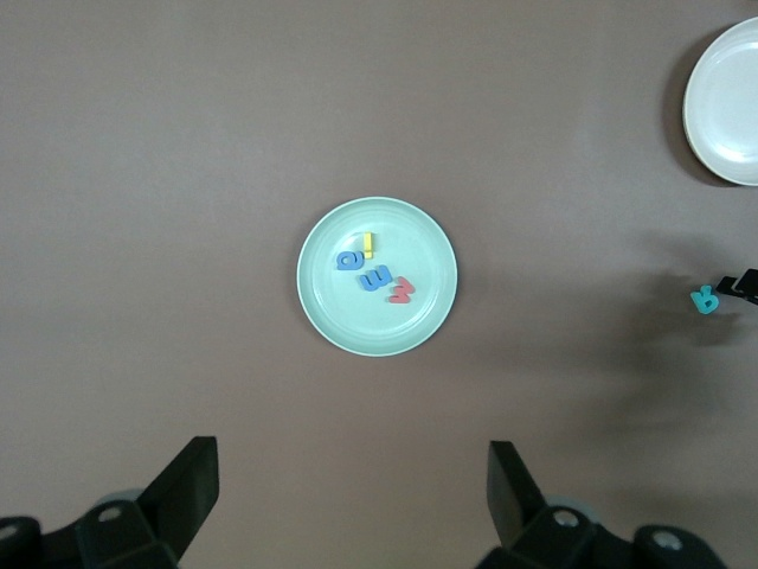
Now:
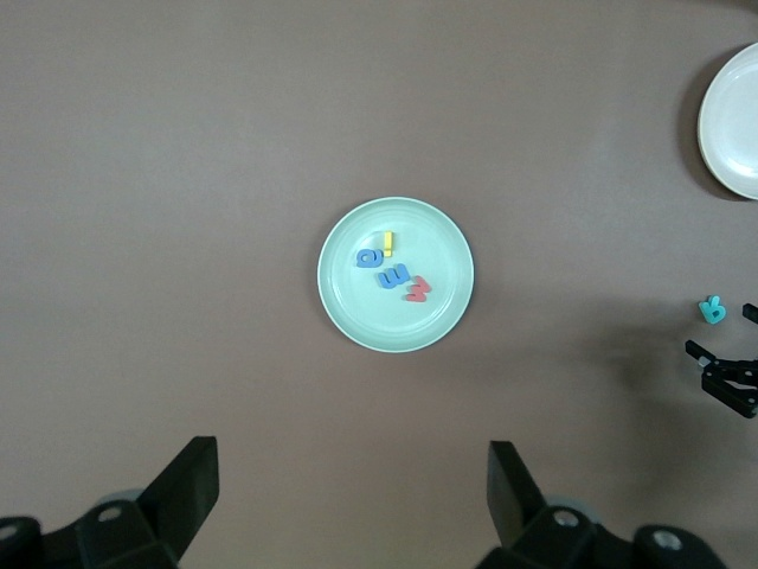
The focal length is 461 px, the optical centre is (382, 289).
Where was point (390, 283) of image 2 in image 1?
[372, 286]
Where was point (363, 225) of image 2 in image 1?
[341, 227]
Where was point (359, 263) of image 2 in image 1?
[339, 266]
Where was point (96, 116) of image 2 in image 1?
[63, 125]
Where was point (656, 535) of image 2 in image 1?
on the gripper
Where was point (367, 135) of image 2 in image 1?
[343, 134]
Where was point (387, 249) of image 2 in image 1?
[368, 250]
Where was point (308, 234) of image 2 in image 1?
[286, 238]
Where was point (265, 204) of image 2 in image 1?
[241, 209]
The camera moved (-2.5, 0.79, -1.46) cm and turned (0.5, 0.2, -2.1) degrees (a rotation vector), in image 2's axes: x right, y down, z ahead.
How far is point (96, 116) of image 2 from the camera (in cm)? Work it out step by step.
Match in image 1: (63, 125)
Lens distortion: small
Corrected for the turn = (63, 125) rotated by (-0.5, -0.2, 2.1) degrees = (68, 118)
Parallax in x = 68 - 96 = -28 px
Pixels from centre = 68 - 382 = -314 px
Depth = (focal length * move right - pixels from centre * move ahead) / parallax = (461 * (-2.5) - (-314) * (-1.46)) / (-28) = (-1152.5 - 458.44) / (-28) = -1610.94 / (-28) = 57.5 cm
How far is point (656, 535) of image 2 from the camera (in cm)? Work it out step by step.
Match in image 1: it moves with the camera, so can't triangulate
Depth by eye ≈ 9.8 cm
